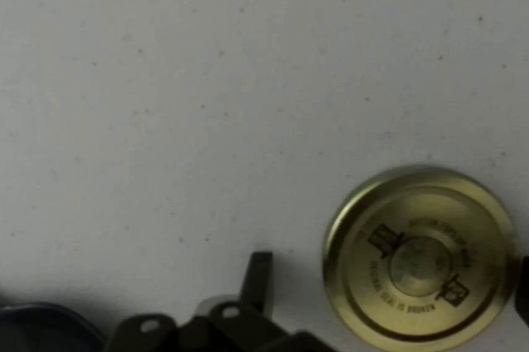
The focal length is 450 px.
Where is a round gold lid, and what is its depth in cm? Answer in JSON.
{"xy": [422, 256], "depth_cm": 14.7}
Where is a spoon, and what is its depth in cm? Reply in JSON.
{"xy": [33, 342], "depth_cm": 14.4}
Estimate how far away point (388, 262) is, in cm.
14.7
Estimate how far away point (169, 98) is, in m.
0.143
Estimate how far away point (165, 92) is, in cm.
14.3
